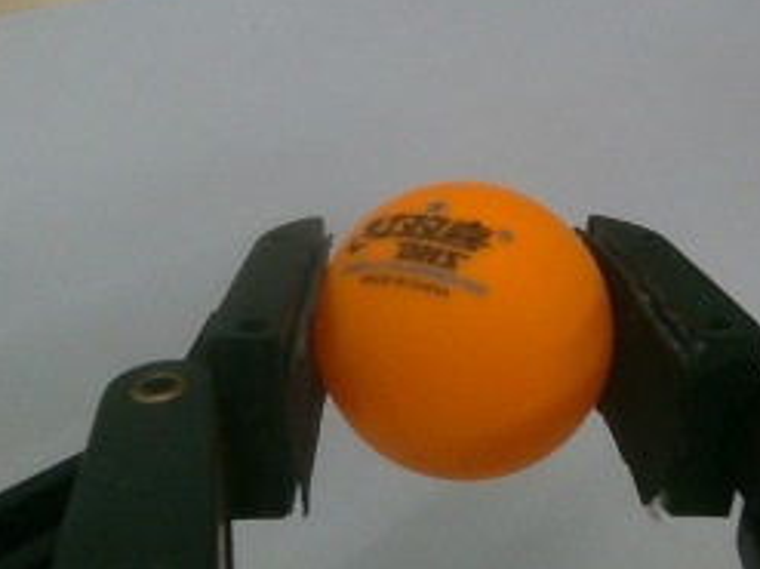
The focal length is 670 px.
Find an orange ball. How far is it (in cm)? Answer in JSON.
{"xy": [466, 315], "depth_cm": 6.8}
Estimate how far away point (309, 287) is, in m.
0.086
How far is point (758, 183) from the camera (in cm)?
28.2
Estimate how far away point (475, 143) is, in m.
0.272
